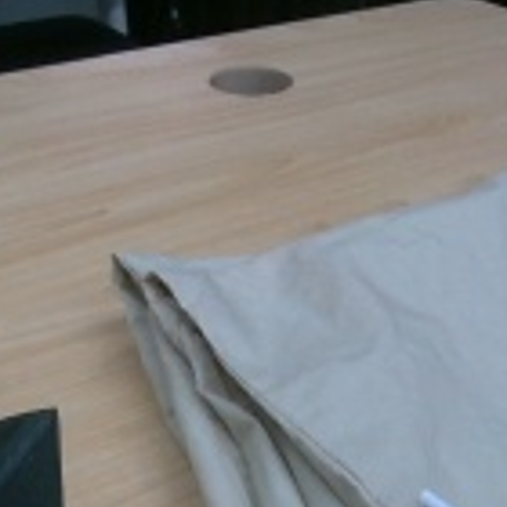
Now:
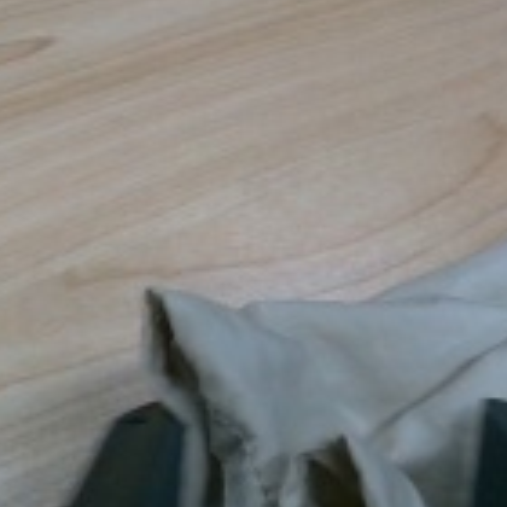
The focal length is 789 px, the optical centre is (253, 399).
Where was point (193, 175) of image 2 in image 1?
[169, 252]
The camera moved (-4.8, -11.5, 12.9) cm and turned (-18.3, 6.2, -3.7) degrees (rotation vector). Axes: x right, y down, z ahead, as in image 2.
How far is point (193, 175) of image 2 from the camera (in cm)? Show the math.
Match in image 1: (169, 252)
Lens distortion: small
With the camera's turn undone = (169, 252) rotated by (18.3, -6.2, 3.7) degrees = (85, -51)
Shift in y = -51 - 175 = -226 px
Pixels from centre = -51 - 399 = -450 px
Depth = (focal length · move down - pixels from centre · move ahead) / shift = (789 · (-11.5) - (-450) · 12.9) / (-226) = (-9073.5 - (-5805)) / (-226) = -3268.5 / (-226) = 14.5 cm
